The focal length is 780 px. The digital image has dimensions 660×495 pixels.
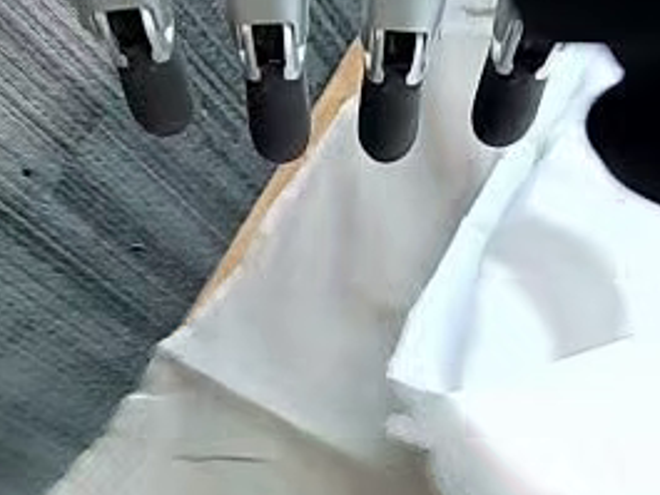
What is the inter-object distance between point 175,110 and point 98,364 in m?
0.568

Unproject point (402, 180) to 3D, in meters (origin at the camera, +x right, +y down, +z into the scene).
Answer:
(0.037, -0.034, 0.401)

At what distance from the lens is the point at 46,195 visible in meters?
0.642

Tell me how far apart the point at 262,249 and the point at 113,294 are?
0.329m

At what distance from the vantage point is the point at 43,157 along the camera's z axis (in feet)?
2.087

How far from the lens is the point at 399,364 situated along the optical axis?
0.997ft

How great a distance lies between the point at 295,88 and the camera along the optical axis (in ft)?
0.564

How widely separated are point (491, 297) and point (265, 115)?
0.579 feet

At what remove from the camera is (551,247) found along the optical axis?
0.326 meters

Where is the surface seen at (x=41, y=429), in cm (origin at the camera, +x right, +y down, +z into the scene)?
(-24.9, 15.7, 66.3)

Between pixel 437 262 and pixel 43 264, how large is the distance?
406 mm

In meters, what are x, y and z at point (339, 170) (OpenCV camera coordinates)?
(0.005, -0.041, 0.420)

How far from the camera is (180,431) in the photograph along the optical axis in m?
0.370

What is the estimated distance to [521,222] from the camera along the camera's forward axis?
33.9 cm

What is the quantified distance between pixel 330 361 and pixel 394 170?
4.40 inches

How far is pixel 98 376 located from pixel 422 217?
0.421 meters

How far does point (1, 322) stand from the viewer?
0.628 metres

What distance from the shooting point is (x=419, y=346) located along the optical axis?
1.020 ft
